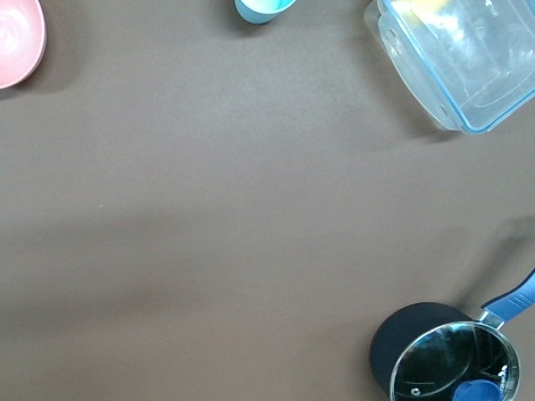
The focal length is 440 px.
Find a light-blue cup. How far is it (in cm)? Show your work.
Location: (258, 1)
Opposite edges: (235, 3), (292, 3)
Apparent size = 292 - 235 = 57 px
Real size ~ 6.4 cm
Depth = focal length * real size / apparent size = 440 * 6.4 / 57 = 49.4 cm
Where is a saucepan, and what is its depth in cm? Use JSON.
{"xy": [445, 365], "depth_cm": 60.9}
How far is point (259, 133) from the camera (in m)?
0.567
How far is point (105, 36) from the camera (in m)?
0.536
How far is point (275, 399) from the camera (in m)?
0.665
